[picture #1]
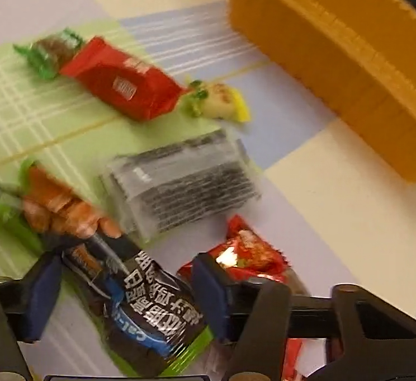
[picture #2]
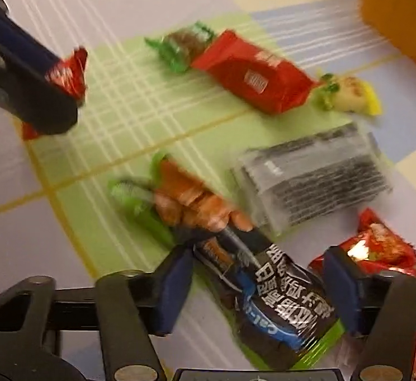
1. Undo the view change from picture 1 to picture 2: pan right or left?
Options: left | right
right
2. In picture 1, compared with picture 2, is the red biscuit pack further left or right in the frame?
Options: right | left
left
